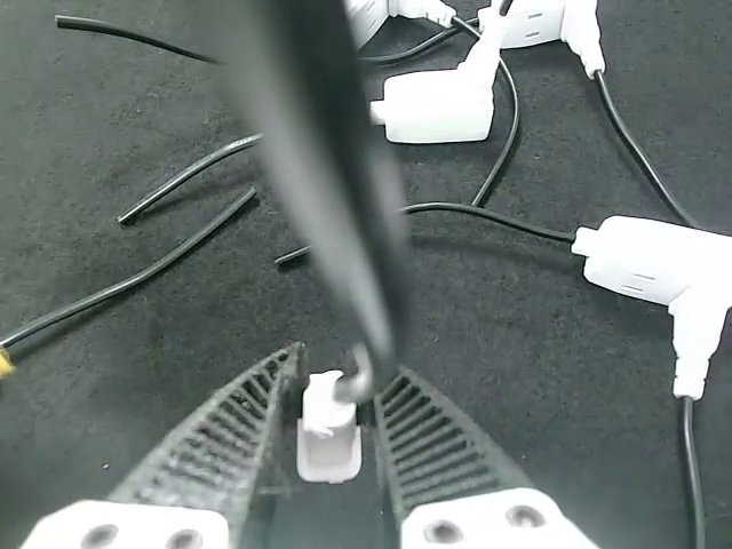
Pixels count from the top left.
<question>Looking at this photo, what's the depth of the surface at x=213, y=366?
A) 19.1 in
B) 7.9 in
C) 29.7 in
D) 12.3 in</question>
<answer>B</answer>
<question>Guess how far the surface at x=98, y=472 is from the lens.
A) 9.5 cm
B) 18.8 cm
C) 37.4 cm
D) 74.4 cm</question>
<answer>B</answer>
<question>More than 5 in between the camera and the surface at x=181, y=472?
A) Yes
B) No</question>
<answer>B</answer>
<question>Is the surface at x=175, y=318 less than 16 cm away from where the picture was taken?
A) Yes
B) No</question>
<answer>B</answer>
